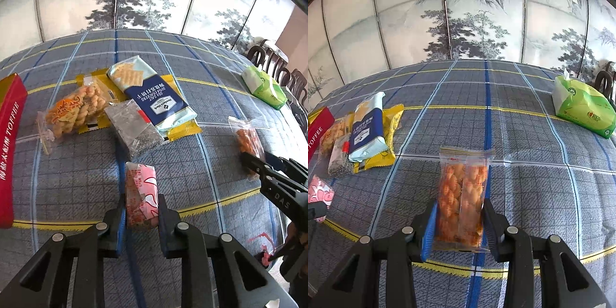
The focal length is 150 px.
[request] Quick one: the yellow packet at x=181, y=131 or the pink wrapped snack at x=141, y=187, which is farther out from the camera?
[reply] the yellow packet
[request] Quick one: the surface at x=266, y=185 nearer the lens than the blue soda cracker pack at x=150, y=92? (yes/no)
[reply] yes
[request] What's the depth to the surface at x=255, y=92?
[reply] 28.6 cm
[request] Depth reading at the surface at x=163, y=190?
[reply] 14.5 cm
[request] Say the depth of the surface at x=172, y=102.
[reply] 16.0 cm
